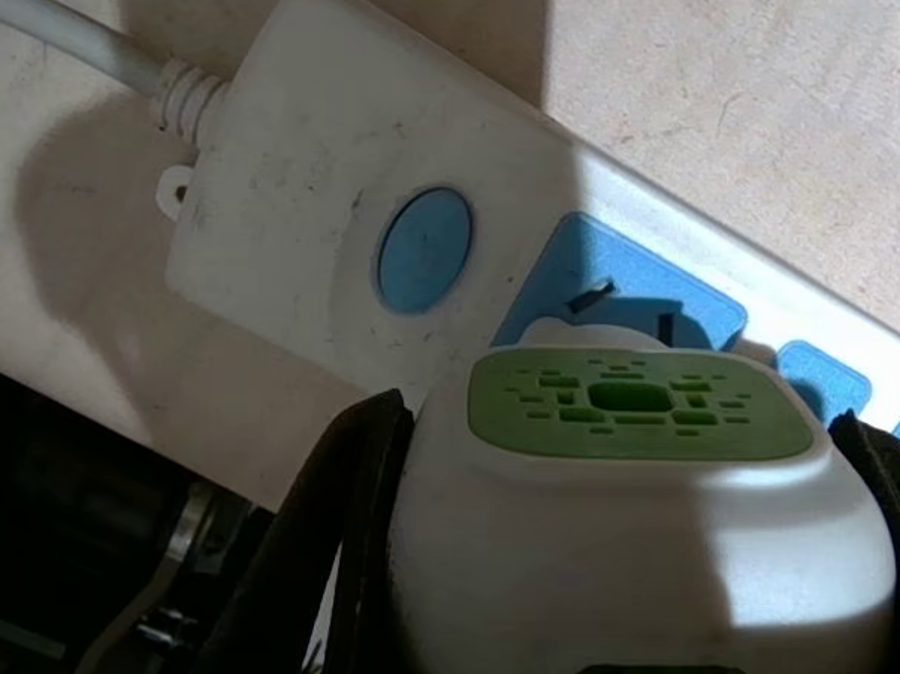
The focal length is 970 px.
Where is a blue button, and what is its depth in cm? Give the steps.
Location: (425, 250)
Endpoints: (408, 314), (439, 188)
Size in pixels = √((439 − 408)² + (314 − 188)²) = 130 px
Physical size ≈ 2.1 cm
Distance = focal length × physical size ÷ size in pixels = 970 × 2.1 ÷ 130 = 15.7 cm
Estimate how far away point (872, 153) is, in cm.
18.1
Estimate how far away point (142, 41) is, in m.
0.17
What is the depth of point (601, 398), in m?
0.10
